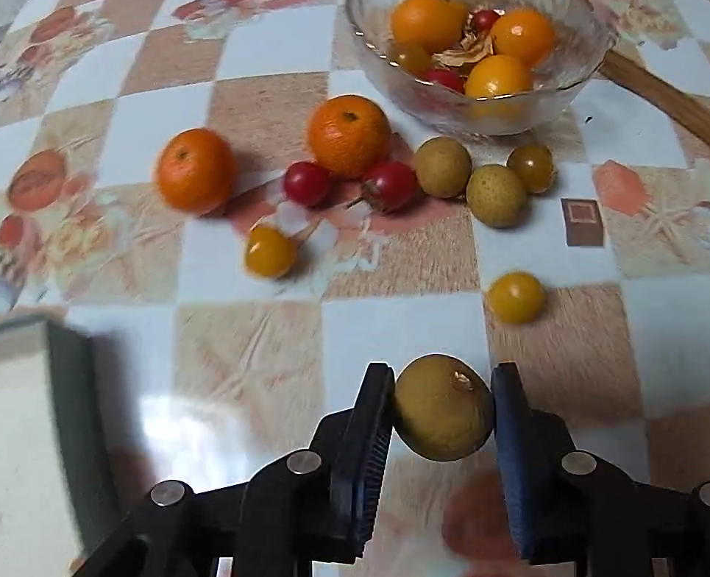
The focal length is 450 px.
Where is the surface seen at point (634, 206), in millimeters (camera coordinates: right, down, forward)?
(137, -40, 192)

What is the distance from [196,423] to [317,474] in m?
0.11

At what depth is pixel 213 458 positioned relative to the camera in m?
0.17

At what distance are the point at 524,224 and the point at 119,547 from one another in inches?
7.55

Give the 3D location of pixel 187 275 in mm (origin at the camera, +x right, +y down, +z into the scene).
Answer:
(-77, -5, 197)

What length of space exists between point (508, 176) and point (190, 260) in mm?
144

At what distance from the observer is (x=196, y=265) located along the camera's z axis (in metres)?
0.20

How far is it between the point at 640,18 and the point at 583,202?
0.608 ft

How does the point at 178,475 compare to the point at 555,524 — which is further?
the point at 178,475

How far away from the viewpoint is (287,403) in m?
0.18

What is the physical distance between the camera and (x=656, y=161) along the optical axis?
0.652 feet

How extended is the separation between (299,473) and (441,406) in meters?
0.04

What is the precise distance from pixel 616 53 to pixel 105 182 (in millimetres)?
306

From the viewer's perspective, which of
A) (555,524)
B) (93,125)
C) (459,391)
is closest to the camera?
(555,524)

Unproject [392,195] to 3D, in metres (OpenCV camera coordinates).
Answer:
(0.015, -0.038, 0.184)

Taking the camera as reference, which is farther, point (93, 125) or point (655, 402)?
point (93, 125)

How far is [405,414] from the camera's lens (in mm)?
109

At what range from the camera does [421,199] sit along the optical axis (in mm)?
200

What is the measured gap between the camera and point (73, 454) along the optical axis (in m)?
0.15

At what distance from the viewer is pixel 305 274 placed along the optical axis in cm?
19.3

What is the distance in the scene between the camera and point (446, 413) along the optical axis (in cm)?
10.5

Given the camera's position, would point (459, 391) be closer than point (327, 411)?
Yes

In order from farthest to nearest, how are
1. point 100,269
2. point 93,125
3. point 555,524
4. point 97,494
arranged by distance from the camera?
1. point 93,125
2. point 100,269
3. point 97,494
4. point 555,524
